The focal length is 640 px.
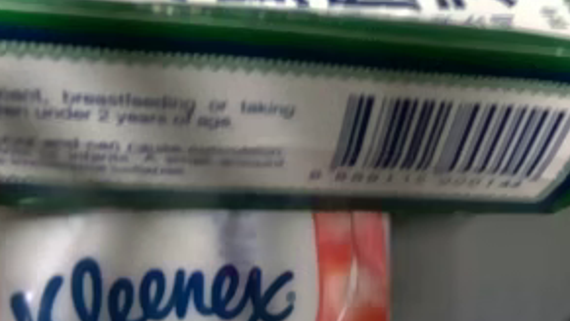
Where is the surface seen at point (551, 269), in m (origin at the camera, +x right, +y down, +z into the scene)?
(0.045, 0.018, 0.106)

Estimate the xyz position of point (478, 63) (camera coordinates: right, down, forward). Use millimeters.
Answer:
(18, -9, 58)

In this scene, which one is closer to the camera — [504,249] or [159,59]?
[159,59]

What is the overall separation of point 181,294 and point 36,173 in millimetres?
18

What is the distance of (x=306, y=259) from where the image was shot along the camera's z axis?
6.7 cm

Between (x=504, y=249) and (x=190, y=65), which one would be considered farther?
(x=504, y=249)

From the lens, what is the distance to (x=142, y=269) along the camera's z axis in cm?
6.4

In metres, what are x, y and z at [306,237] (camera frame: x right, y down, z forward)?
(0.002, 0.008, 0.067)

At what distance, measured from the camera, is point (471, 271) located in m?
0.105

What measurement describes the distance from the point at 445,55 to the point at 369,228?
2.3 centimetres

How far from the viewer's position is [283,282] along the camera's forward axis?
2.63 inches

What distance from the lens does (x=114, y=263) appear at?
6.4 cm

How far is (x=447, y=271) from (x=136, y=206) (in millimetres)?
60

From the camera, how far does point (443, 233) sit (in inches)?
4.10

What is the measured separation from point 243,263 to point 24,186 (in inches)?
0.88

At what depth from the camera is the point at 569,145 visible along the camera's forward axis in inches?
2.68

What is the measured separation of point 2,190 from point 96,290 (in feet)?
0.043

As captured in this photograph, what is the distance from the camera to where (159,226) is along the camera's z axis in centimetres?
6.5

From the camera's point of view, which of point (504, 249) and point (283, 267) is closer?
point (283, 267)

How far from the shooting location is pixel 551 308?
0.107 meters
